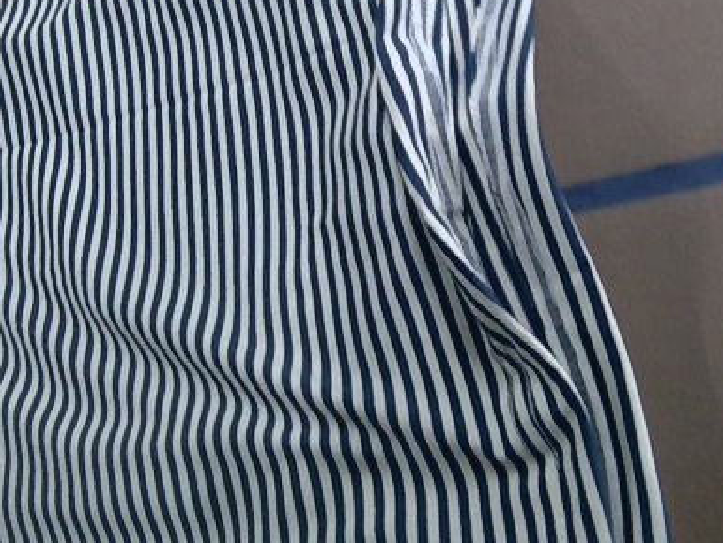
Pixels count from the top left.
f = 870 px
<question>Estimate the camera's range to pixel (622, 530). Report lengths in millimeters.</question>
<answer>It's roughly 218 millimeters from the lens.</answer>
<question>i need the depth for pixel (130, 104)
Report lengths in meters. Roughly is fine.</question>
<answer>The camera is 0.35 meters from pixel (130, 104).</answer>
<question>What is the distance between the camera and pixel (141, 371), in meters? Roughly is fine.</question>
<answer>I'd say 0.31 meters.</answer>
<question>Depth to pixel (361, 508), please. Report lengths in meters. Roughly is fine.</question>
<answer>Estimated at 0.25 meters.</answer>
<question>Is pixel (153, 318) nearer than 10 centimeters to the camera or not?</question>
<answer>No</answer>
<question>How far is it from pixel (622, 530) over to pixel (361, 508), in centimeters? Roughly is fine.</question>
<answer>approx 8 centimeters</answer>
